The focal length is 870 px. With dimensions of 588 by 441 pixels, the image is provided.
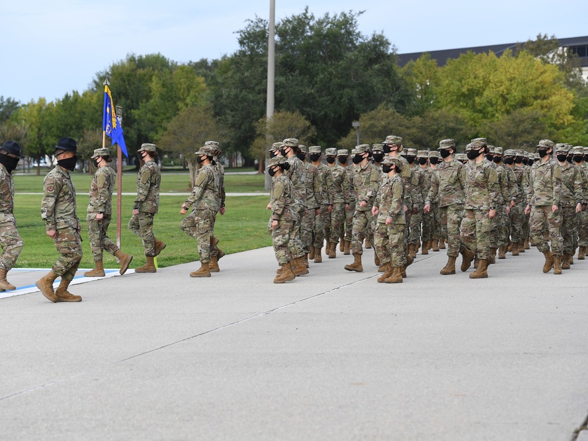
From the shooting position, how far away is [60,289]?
10.9 metres

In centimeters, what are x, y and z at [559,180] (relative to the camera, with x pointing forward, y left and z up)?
(1392, -424, 63)

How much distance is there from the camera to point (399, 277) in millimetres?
12514

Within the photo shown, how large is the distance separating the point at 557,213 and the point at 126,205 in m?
24.4

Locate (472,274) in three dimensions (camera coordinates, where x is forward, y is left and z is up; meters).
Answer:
(13.13, -2.68, -0.81)

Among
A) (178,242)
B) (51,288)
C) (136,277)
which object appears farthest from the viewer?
(178,242)

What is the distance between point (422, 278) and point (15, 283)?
602 centimetres

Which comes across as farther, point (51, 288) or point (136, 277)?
point (136, 277)

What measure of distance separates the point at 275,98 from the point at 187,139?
9.28 metres

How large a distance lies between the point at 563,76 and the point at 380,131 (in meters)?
32.9

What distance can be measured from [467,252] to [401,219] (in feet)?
5.85

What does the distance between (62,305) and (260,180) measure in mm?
53517

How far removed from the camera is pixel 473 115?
68234 mm

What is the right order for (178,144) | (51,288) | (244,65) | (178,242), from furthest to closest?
(244,65)
(178,144)
(178,242)
(51,288)

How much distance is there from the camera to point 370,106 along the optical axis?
56713 millimetres

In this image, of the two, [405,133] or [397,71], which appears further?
[397,71]

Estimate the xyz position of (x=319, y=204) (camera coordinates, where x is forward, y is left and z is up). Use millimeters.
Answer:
(15796, -455, 287)

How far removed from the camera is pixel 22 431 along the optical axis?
213 inches

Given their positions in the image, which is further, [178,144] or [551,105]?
[551,105]

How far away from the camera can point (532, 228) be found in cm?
1414

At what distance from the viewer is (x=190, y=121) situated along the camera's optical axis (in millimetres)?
50163

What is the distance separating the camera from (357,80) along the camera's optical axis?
56.2 m

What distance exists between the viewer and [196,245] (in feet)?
62.9
